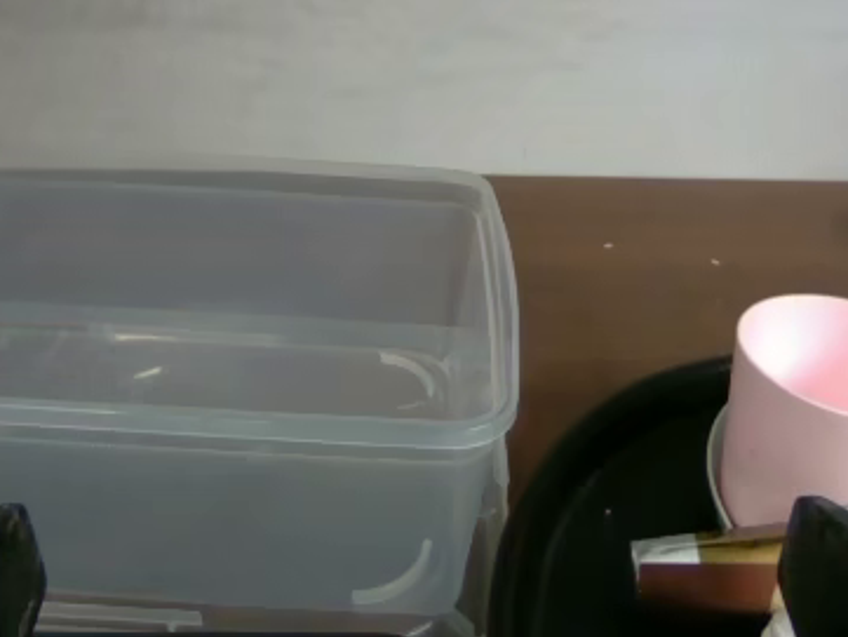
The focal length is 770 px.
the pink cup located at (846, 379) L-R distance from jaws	174 mm to the right
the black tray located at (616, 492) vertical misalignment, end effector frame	158 mm down
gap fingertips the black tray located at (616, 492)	257 mm
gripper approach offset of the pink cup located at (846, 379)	186 mm
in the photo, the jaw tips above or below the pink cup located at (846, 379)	below
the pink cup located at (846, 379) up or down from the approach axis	down
